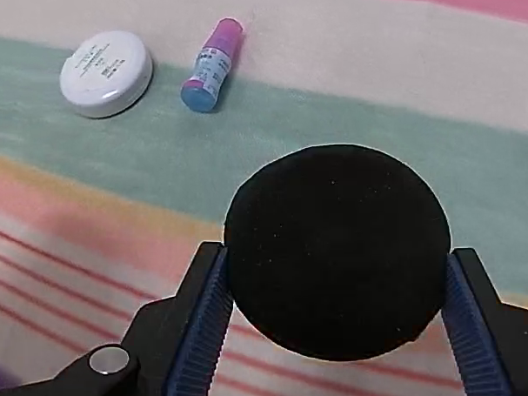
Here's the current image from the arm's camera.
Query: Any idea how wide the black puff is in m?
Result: 0.049
